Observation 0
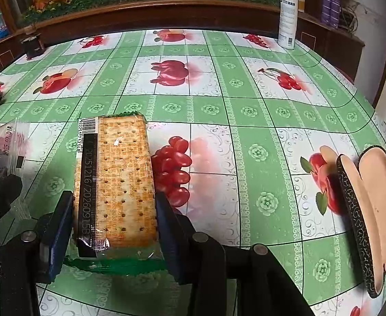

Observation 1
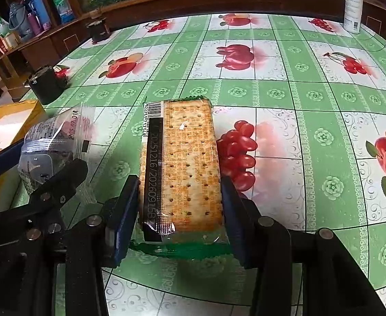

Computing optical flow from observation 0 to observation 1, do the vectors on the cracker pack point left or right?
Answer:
right
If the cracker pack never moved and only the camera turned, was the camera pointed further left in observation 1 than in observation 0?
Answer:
yes
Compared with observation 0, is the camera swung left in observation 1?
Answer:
yes
